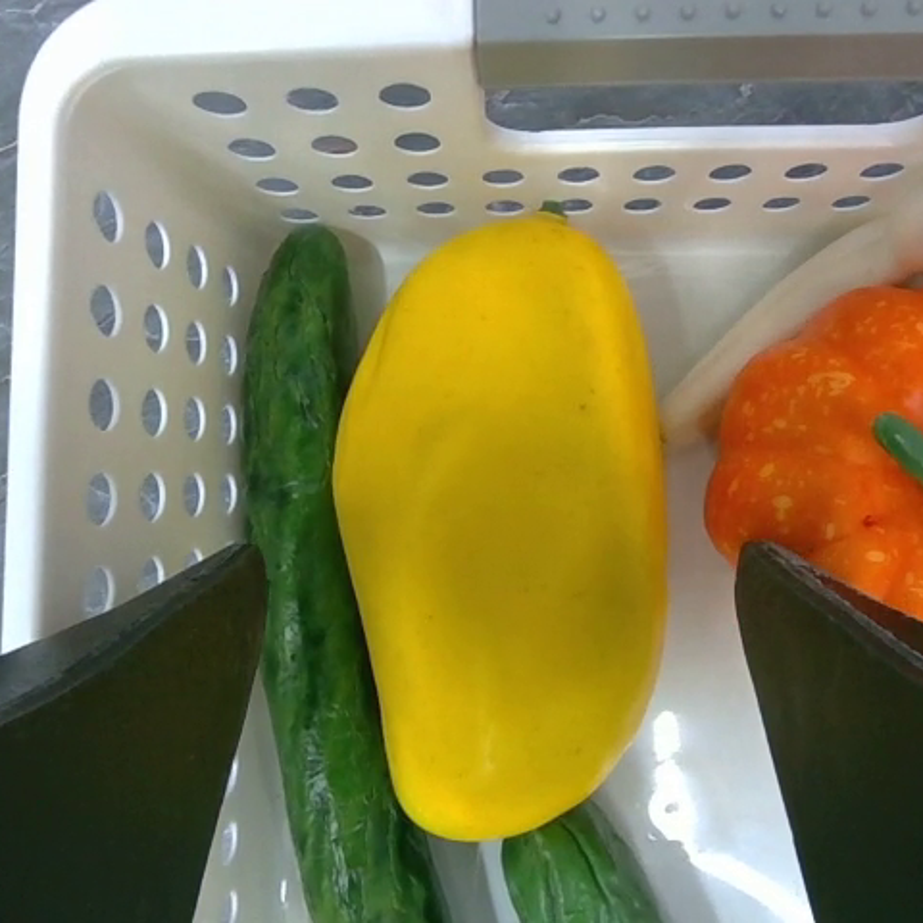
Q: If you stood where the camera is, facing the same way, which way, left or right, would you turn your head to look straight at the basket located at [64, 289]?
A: Left.
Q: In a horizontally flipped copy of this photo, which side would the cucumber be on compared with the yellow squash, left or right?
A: Right.
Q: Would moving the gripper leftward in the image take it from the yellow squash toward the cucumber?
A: Yes.
